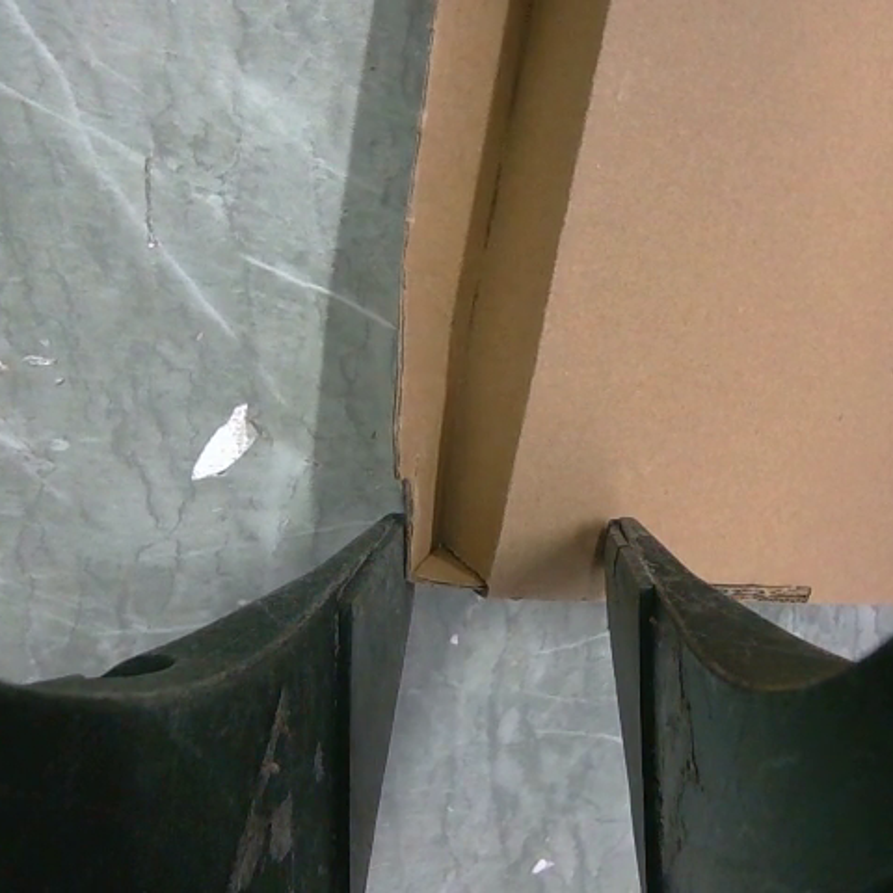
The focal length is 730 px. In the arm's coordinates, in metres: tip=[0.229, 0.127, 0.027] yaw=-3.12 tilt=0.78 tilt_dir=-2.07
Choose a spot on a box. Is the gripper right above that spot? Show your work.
Box: at (767, 279)
Where the gripper would land: (521, 523)
Gap right in the picture ~ 0.054 m
Gap up in the picture ~ 0.049 m
Picture right, in the arm's axes = (cos(yaw), sin(yaw)) = (cos(-3.12), sin(-3.12)) = (-1.000, -0.022)
Picture up, in the arm's axes = (-sin(yaw), cos(yaw)) = (0.022, -1.000)
Move = gap right * picture right + gap up * picture up = 0.054 * (-1.000, -0.022) + 0.049 * (0.022, -1.000) = (-0.053, -0.050) m
Target = tip + move = (0.229, 0.127) + (-0.053, -0.050) = (0.176, 0.077) m
Length of the move = sqrt((-0.053)**2 + (-0.050)**2) = 0.073 m
Lined up (within 0.02 m)? 0.073 >= 0.02, so no
